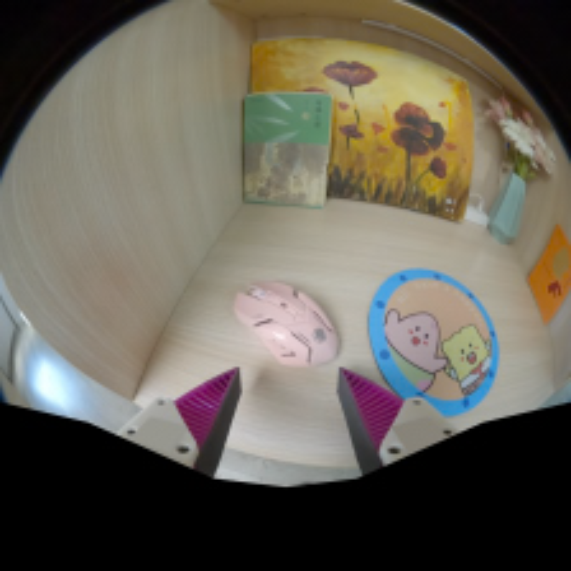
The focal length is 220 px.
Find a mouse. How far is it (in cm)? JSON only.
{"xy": [284, 317], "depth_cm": 20.6}
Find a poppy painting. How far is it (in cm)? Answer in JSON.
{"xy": [404, 123], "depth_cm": 30.2}
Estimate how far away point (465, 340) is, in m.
0.208
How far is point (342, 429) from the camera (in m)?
0.165
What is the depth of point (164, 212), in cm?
21.9
